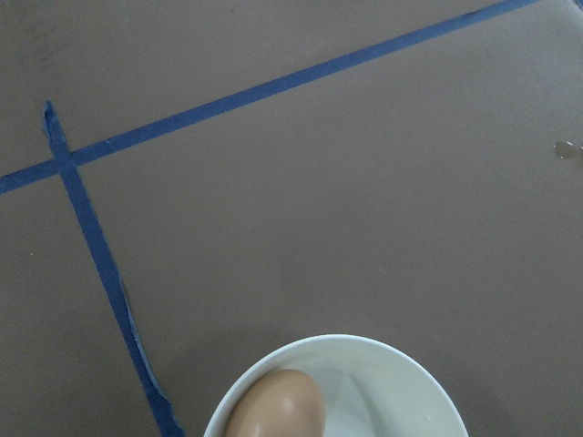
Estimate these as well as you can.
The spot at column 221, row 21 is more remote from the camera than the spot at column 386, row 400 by 6.8 cm.
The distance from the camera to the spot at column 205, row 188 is 25.4 cm.
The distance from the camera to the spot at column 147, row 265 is 23.7 cm.
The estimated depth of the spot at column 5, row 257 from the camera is 22.8 cm.
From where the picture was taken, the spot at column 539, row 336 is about 25.6 cm away.
